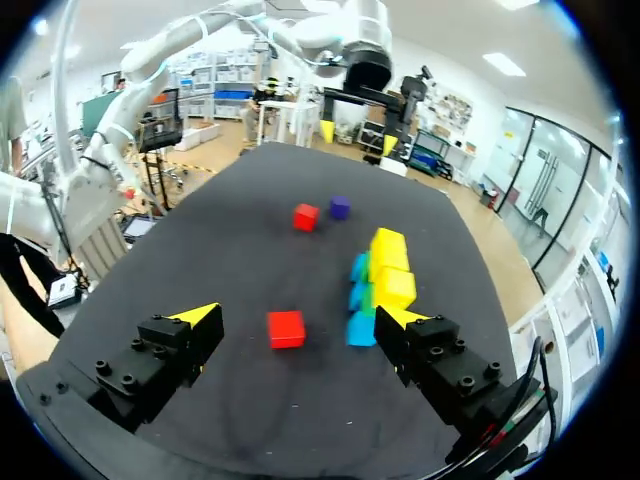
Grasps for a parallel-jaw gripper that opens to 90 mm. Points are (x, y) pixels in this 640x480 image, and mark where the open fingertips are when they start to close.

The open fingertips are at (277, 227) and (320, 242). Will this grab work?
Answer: No

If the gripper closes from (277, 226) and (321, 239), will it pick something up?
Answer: No

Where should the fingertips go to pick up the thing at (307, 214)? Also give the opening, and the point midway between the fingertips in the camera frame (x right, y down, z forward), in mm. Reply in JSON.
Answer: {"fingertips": [[290, 216], [320, 226]], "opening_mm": 53, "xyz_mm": [-1, -18, 355]}

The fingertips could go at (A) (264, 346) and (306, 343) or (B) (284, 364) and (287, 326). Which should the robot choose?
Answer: A

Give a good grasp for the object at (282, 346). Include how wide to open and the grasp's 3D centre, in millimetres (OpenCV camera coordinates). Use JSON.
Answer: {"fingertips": [[258, 336], [308, 331]], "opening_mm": 53, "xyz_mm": [-23, 107, 203]}

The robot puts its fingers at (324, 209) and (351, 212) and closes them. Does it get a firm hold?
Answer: Yes

